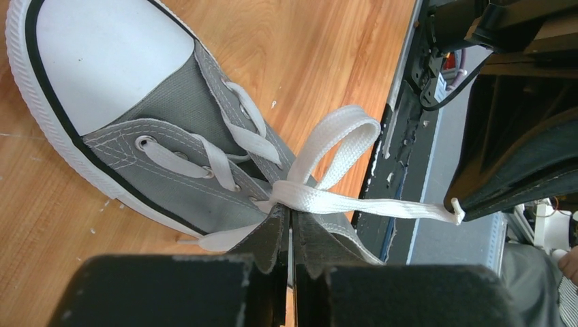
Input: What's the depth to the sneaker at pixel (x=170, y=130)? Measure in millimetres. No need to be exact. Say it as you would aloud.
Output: One hundred thirty-seven millimetres
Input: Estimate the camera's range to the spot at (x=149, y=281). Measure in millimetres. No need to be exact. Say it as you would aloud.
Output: Thirty-two millimetres
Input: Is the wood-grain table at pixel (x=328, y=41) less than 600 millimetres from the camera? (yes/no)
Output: Yes
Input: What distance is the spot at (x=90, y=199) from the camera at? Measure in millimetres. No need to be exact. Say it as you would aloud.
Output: One hundred fifty-five millimetres
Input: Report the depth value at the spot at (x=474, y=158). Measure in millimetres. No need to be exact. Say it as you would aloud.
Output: One hundred fifty-six millimetres
